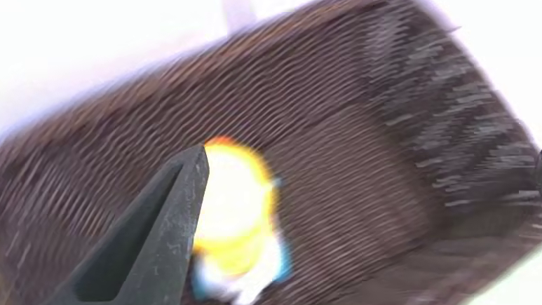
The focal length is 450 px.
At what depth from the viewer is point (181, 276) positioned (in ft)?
0.324

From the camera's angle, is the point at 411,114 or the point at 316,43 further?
the point at 411,114

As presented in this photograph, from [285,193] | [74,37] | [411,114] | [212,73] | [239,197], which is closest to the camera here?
[239,197]

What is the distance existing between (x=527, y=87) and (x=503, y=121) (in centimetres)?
15.7

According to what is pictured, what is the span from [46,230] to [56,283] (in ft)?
0.118

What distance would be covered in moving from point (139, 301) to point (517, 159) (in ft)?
0.775

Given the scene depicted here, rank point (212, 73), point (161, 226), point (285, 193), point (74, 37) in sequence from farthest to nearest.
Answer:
point (285, 193), point (212, 73), point (74, 37), point (161, 226)

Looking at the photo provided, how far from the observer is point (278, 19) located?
29.3 centimetres

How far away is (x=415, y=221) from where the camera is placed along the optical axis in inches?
12.66

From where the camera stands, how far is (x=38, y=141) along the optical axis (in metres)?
0.277

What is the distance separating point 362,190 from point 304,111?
75 millimetres

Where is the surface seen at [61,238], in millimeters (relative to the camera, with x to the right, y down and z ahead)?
(-130, 55, 304)

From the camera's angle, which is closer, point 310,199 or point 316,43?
point 316,43

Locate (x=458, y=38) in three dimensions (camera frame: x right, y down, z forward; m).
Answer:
(0.118, -0.072, 0.274)

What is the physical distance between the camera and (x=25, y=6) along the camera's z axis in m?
0.225

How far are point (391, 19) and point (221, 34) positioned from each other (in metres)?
0.112

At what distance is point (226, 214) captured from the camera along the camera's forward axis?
22.0 centimetres

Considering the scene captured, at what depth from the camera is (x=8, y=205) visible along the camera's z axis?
275 millimetres

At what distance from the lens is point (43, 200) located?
295 millimetres

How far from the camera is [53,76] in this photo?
0.866 feet

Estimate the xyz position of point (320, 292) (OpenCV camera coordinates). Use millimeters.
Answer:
(35, 97, 309)

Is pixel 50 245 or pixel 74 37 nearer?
pixel 74 37

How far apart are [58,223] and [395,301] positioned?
0.215 meters
